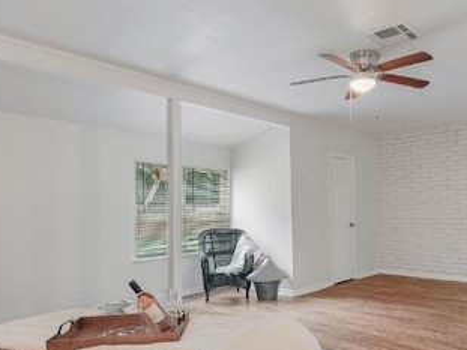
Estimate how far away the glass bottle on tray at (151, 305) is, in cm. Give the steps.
Opposite edges: (128, 282), (167, 330)
Actual size ≈ 29.0 cm
Size in the image = √((167 - 128)² + (330 - 282)²) = 62 px
Focal length ≈ 420 px
Distance = focal length × actual size / size in the image = 420 × 29.0 / 62 = 196.5 cm
